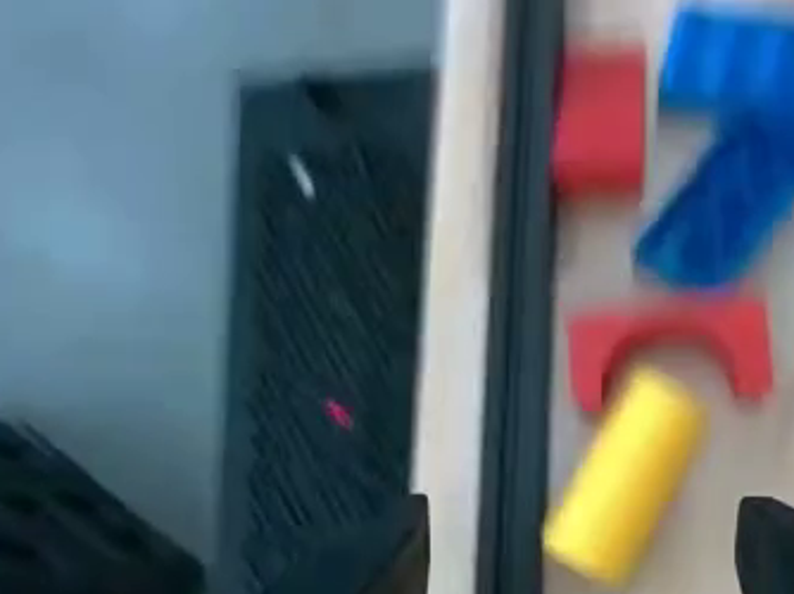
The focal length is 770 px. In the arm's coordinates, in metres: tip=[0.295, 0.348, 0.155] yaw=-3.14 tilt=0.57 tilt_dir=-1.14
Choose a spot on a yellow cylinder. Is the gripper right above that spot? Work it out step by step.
Yellow cylinder: at (635, 464)
Where the gripper would land: (657, 519)
Gap right in the picture: about -0.005 m
Gap up in the picture: about 0.016 m
Picture right, in the arm's axes = (cos(yaw), sin(yaw)) = (cos(-3.14), sin(-3.14)) = (-1.000, -0.002)
Picture up, in the arm's axes = (-sin(yaw), cos(yaw)) = (0.002, -1.000)
Move = gap right * picture right + gap up * picture up = -0.005 * (-1.000, -0.002) + 0.016 * (0.002, -1.000) = (0.005, -0.016) m
Goal = tip + move = (0.295, 0.348) + (0.005, -0.016) = (0.300, 0.332) m
Distance to move = sqrt(0.005^2 + (-0.016)^2) = 0.017 m
Lined up (within 0.02 m)? 0.017 < 0.02, so yes
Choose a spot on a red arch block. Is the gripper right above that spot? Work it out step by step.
Red arch block: at (721, 321)
Where the gripper would land: (657, 519)
Gap right in the picture: about 0.022 m
Gap up in the picture: about 0.058 m
Picture right, in the arm's axes = (cos(yaw), sin(yaw)) = (cos(-3.14), sin(-3.14)) = (-1.000, -0.002)
Picture up, in the arm's axes = (-sin(yaw), cos(yaw)) = (0.002, -1.000)
Move = gap right * picture right + gap up * picture up = 0.022 * (-1.000, -0.002) + 0.058 * (0.002, -1.000) = (-0.022, -0.058) m
Goal = tip + move = (0.295, 0.348) + (-0.022, -0.058) = (0.273, 0.290) m
Distance to move = sqrt((-0.022)^2 + (-0.058)^2) = 0.062 m
Lined up (within 0.02 m)? 0.062 >= 0.02, so no
